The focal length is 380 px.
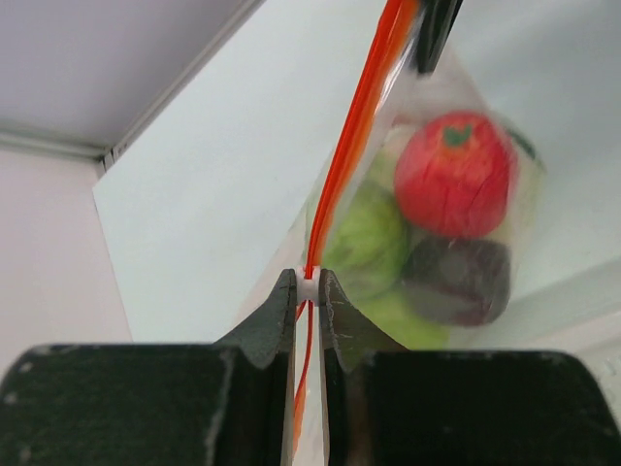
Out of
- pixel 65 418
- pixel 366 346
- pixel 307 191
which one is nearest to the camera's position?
pixel 65 418

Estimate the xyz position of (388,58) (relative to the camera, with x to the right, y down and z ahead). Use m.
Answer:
(0.024, -0.055, 0.122)

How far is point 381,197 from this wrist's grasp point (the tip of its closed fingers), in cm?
8.7

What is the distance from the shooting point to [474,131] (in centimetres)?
18.9

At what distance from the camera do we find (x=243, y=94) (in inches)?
18.66

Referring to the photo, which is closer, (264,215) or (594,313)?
(594,313)

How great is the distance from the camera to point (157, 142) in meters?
0.566

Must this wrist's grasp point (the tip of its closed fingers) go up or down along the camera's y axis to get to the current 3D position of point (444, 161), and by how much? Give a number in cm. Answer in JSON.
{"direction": "up", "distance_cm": 5.1}

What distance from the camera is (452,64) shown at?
332 mm

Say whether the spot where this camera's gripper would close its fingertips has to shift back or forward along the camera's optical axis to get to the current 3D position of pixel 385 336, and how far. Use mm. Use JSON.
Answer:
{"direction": "back", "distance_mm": 66}

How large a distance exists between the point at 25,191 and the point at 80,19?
277mm

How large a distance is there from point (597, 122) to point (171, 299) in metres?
0.519

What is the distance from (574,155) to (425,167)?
169mm

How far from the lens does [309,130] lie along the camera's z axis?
0.417 metres

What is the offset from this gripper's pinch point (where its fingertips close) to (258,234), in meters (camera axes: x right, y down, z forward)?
(-0.063, -0.010, 0.302)

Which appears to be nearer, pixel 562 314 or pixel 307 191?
pixel 562 314

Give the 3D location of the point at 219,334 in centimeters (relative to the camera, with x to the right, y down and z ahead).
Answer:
(-12.0, 13.7, 48.2)

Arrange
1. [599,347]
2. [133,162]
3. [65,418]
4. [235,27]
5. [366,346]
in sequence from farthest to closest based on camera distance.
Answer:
[133,162] > [235,27] > [599,347] > [366,346] > [65,418]

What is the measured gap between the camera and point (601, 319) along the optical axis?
26.9 centimetres

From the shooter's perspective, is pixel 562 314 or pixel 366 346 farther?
pixel 562 314

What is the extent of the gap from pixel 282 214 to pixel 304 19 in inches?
8.65

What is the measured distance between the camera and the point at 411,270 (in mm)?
225

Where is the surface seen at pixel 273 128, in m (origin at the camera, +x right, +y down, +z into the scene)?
(-0.047, -0.116, 0.445)

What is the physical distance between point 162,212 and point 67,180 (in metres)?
0.233

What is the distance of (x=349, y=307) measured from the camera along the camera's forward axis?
104 mm

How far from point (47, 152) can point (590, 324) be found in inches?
30.74

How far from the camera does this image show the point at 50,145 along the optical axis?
63.8 centimetres
